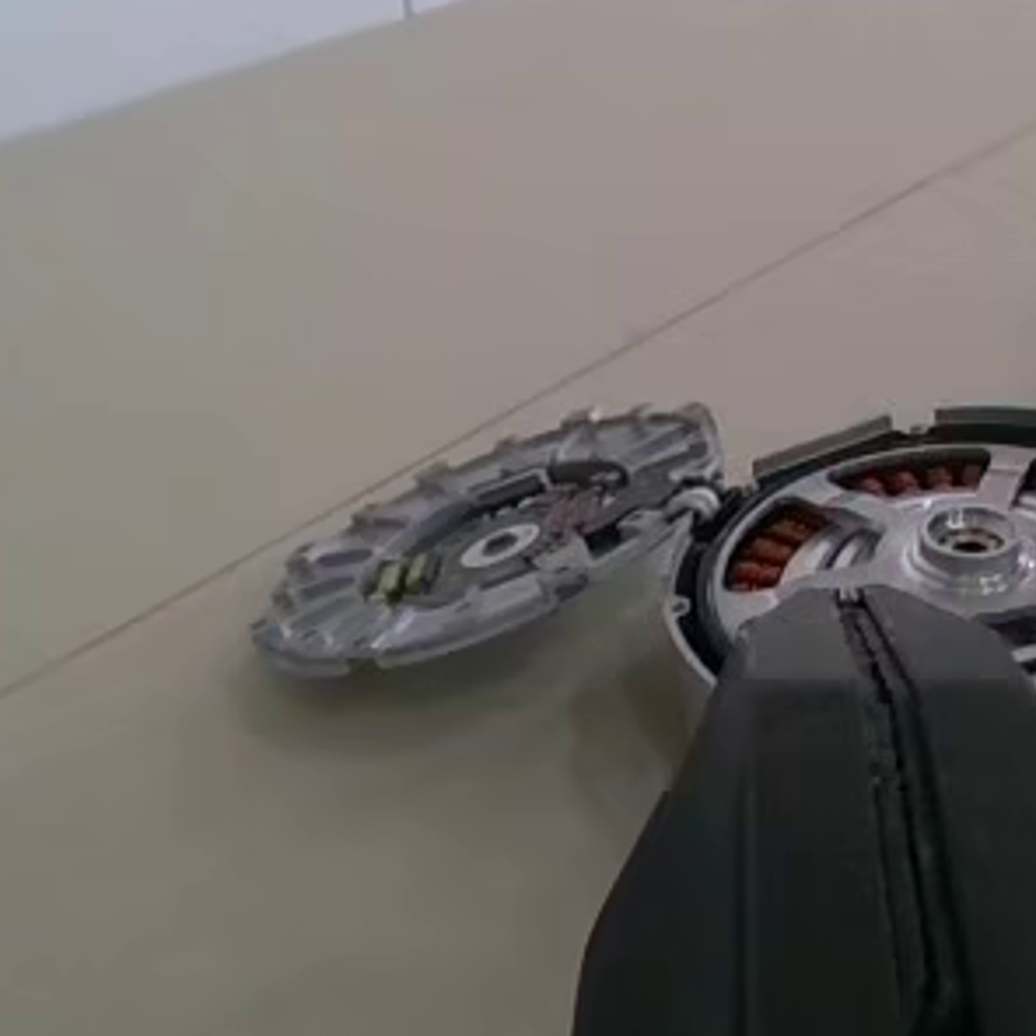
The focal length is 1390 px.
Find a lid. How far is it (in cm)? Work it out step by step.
Pixel: (460, 561)
Edges: (255, 643), (717, 441)
Size in pixels = √((717 − 255)² + (643 − 441)²) = 504 px
Actual size ≈ 9.2 cm
Depth = focal length × actual size ÷ size in pixels = 1390 × 9.2 ÷ 504 = 25.4 cm
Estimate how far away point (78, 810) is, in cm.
23.1
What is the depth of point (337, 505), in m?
0.308
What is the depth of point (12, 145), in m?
0.601
